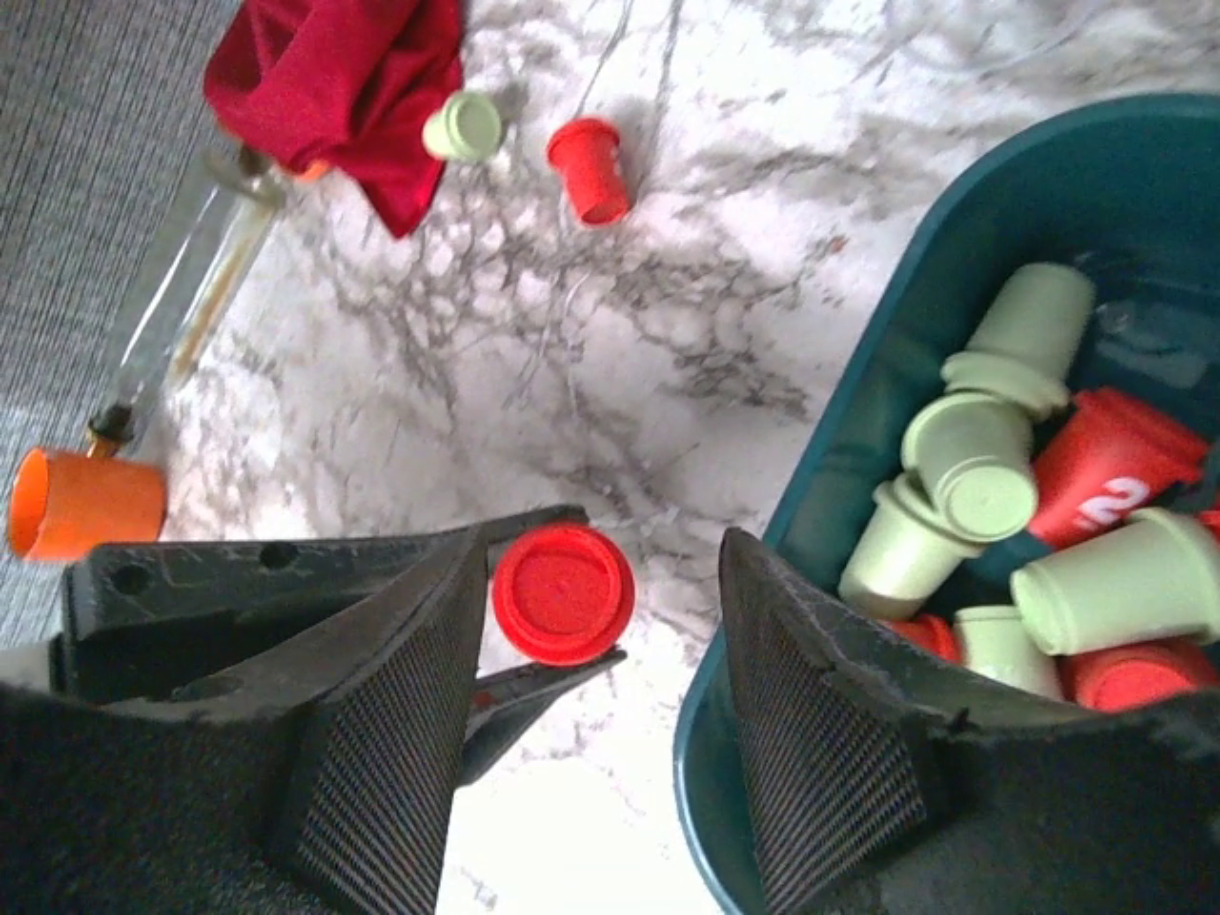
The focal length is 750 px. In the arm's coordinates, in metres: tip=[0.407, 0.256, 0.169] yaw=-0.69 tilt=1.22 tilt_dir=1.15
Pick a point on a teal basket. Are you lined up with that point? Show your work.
Teal basket: pixel (1108, 189)
Spot straight below the gripper: (853, 599)
Gap right in the image: about 0.097 m
Gap up in the image: about 0.106 m
Image right, in the arm's axes = (cos(yaw), sin(yaw)) = (cos(-0.69), sin(-0.69)) = (0.771, -0.637)
Image up, in the arm's axes = (-sin(yaw), cos(yaw)) = (0.637, 0.771)
Move = gap right * image right + gap up * image up = 0.097 * (0.771, -0.637) + 0.106 * (0.637, 0.771) = (0.142, 0.020) m
New position = tip + move = (0.407, 0.256) + (0.142, 0.020) = (0.549, 0.276) m
Distance to move = sqrt(0.142^2 + 0.020^2) = 0.143 m
Lined up (within 0.02 m)? 0.143 >= 0.02, so no
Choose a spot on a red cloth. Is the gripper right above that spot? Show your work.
Red cloth: pixel (319, 81)
Spot straight below the gripper: (853, 599)
Gap right in the image: about -0.251 m
Gap up in the image: about 0.298 m
Image right, in the arm's axes = (cos(yaw), sin(yaw)) = (cos(-0.69), sin(-0.69)) = (0.771, -0.637)
Image up, in the arm's axes = (-sin(yaw), cos(yaw)) = (0.637, 0.771)
Move = gap right * image right + gap up * image up = -0.251 * (0.771, -0.637) + 0.298 * (0.637, 0.771) = (-0.004, 0.390) m
New position = tip + move = (0.407, 0.256) + (-0.004, 0.390) = (0.403, 0.646) m
Distance to move = sqrt((-0.004)^2 + 0.390^2) = 0.390 m
Lined up (within 0.02 m)? 0.390 >= 0.02, so no
